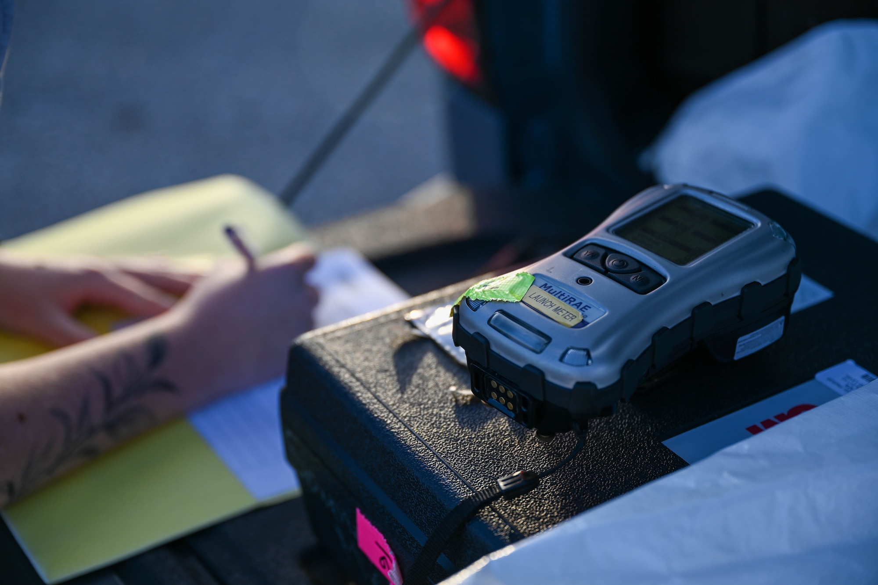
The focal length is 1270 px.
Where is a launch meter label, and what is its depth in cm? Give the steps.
Location: (562, 305)
Endpoints: (526, 292), (599, 317)
Span in pixels = sqrt((599 - 526)^2 + (317 - 292)^2) = 77 px
Real span: about 3.8 cm
Depth = focal length * real span / span in pixels = 1270 * 3.8 / 77 = 62.7 cm
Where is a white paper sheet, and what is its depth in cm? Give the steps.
Location: (259, 405)
Endpoints: (232, 472), (364, 259)
Span in pixels = sqrt((364 - 232)^2 + (472 - 259)^2) = 251 px
Real span: about 19.7 cm
Depth = focal length * real span / span in pixels = 1270 * 19.7 / 251 = 99.7 cm
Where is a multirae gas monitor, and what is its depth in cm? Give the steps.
Location: (629, 306)
Endpoints: (471, 379), (787, 234)
Span in pixels = sqrt((787 - 471)^2 + (379 - 234)^2) = 348 px
Real span: about 17.6 cm
Depth = focal length * real span / span in pixels = 1270 * 17.6 / 348 = 64.2 cm
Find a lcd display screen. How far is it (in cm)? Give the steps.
Location: (683, 228)
Endpoints: (613, 232), (751, 225)
Span in pixels = sqrt((751 - 613)^2 + (232 - 225)^2) = 138 px
Real span: about 7.5 cm
Depth = focal length * real span / span in pixels = 1270 * 7.5 / 138 = 69.0 cm
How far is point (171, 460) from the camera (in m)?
0.946
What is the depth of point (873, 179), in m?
1.033
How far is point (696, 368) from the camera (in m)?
0.721
